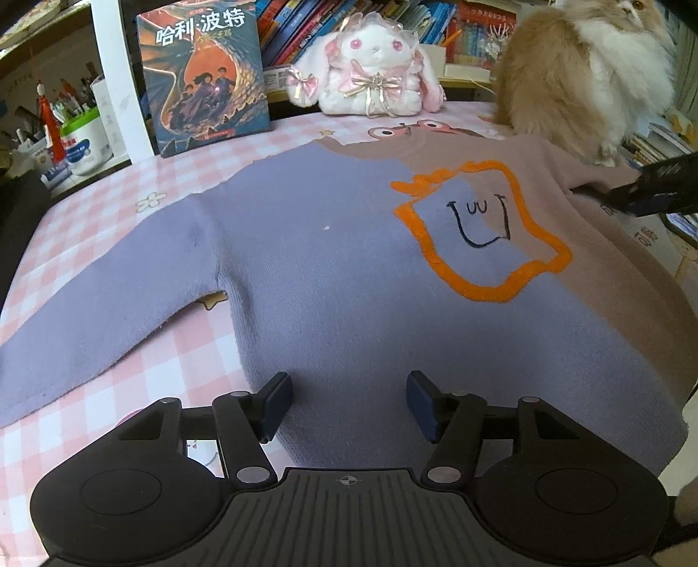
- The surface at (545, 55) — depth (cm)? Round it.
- The depth is 29 cm.
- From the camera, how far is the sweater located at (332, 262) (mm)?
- Around 203 mm.
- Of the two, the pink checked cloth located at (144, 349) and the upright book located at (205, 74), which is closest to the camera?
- The pink checked cloth is in front.
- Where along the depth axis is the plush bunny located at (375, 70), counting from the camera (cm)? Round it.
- It's roughly 39 cm from the lens.
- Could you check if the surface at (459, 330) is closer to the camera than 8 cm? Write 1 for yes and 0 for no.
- 0
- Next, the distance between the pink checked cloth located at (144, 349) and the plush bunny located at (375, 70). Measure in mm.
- 453 mm
